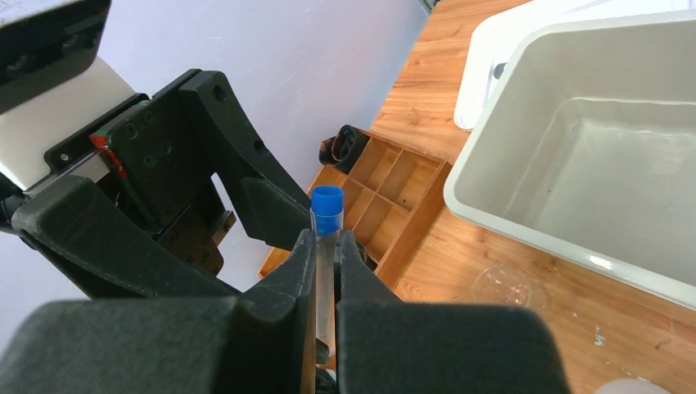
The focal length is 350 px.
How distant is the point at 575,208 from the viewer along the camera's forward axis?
1.299 feet

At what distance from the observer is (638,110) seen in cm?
36.6

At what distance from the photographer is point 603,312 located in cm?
34.4

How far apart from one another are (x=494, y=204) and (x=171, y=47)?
1.669 ft

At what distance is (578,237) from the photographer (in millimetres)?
382

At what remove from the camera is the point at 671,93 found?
1.088ft

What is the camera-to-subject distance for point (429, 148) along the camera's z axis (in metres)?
0.59

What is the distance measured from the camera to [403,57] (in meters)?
0.78

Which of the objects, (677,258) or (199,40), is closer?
(677,258)

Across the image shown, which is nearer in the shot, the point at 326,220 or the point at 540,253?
the point at 326,220

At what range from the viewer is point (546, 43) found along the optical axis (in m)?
0.35

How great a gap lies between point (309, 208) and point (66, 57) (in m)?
0.11

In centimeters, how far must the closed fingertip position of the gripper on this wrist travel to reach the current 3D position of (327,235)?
1.5

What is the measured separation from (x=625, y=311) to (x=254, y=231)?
0.36 m

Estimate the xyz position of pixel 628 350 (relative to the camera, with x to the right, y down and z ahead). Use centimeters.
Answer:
(26.1, 14.3, 32.1)

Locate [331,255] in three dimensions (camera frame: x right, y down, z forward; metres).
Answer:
(-0.005, 0.021, 0.121)

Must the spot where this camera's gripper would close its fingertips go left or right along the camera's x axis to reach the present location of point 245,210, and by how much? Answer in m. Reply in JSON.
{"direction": "left", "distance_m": 0.049}

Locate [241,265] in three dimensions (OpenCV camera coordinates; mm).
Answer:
(-204, 140, 697)

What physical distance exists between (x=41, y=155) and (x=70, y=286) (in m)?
0.54

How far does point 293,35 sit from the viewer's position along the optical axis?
63.1cm

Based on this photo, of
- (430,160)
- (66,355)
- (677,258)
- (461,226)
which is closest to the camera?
(66,355)

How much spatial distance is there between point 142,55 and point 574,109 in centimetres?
58.7

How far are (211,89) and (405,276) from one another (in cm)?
42.4

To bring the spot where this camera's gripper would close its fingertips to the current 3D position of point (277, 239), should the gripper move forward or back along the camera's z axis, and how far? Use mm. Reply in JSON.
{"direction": "forward", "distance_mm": 52}

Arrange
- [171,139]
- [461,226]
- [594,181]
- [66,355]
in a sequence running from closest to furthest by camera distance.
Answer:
1. [66,355]
2. [171,139]
3. [594,181]
4. [461,226]

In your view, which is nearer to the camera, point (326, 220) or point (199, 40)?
point (326, 220)

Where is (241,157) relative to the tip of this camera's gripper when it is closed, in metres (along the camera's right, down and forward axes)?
(-0.043, -0.037, 0.019)
